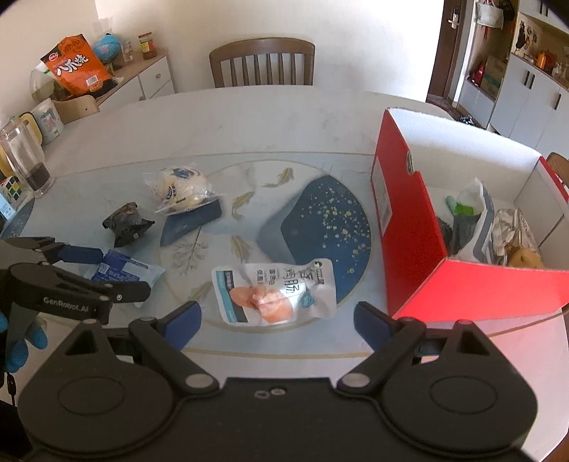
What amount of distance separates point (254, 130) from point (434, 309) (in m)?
0.391

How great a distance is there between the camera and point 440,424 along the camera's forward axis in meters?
0.035

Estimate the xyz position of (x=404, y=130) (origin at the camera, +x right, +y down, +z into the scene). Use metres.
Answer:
(0.154, -0.137, 0.277)

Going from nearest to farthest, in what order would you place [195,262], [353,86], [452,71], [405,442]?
[405,442]
[195,262]
[353,86]
[452,71]

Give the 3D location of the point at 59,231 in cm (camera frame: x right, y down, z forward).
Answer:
(-35.0, -1.9, 31.8)

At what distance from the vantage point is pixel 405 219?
210 millimetres

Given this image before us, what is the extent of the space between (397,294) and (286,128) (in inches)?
13.39

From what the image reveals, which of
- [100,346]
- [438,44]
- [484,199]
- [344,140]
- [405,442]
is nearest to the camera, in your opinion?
[405,442]

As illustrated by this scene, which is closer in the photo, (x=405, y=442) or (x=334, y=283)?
(x=405, y=442)

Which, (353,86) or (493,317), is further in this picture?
(353,86)

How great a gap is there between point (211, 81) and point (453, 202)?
1243 mm

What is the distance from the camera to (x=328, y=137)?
1.362 ft

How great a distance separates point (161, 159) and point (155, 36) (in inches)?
41.38

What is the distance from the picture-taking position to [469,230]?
225 mm

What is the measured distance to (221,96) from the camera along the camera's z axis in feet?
1.785

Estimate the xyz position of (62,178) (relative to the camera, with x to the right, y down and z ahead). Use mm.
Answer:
(-454, -134, 408)

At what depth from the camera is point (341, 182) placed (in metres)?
0.345

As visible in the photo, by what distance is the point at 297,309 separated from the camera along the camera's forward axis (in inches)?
9.31

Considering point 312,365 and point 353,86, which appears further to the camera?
point 353,86

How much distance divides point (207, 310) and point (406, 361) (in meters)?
0.208

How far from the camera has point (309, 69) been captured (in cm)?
99.4

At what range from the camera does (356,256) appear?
274 millimetres

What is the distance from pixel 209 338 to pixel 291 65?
3.913 ft
